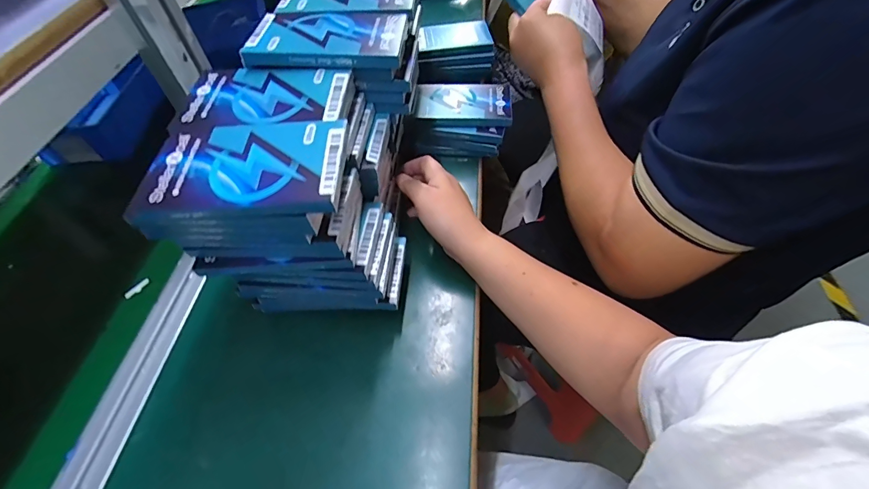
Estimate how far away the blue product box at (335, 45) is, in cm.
35.5
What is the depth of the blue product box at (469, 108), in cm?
51.9
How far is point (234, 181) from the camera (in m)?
0.271
